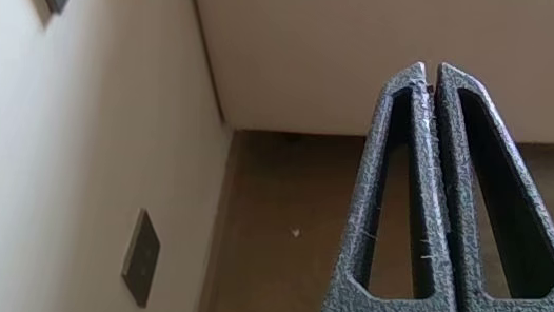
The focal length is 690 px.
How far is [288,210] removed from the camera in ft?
4.12

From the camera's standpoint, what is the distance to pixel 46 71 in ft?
1.83

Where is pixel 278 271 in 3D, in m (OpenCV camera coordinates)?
(0.006, 0.195, 1.185)

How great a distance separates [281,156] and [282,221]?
0.15 metres

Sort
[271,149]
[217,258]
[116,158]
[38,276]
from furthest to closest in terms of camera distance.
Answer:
[271,149]
[217,258]
[116,158]
[38,276]

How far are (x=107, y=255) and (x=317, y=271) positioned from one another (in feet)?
1.75

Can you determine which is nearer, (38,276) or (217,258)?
(38,276)

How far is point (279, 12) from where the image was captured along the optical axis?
0.96 meters

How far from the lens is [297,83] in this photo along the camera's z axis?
1070mm

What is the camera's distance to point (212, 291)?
3.695 ft

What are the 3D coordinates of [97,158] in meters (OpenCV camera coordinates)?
(-0.164, 0.002, 0.667)

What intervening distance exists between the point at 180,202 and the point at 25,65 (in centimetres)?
45.9

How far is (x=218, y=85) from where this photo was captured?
1100mm

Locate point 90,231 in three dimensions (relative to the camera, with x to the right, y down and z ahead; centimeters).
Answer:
(-16.8, 6.9, 66.1)

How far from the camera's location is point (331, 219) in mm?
1235

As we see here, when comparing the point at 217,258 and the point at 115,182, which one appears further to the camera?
the point at 217,258

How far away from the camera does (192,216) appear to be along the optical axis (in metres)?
1.02

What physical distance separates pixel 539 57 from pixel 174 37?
1.685 ft

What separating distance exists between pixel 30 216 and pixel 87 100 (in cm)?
13.3

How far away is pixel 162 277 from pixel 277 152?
1.614 ft

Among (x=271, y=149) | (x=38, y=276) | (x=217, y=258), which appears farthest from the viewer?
(x=271, y=149)

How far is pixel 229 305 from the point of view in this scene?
1.16 meters

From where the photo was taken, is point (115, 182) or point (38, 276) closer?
point (38, 276)
